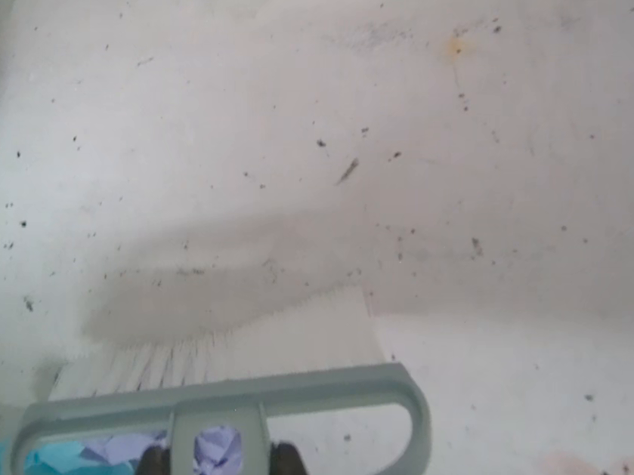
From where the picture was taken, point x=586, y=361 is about 18 cm away.
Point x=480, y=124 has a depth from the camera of 19 cm.
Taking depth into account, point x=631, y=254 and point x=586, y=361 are 4 cm apart.
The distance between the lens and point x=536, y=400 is 18 cm.
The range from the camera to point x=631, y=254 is 19 cm.
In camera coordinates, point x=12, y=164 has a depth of 19 cm.
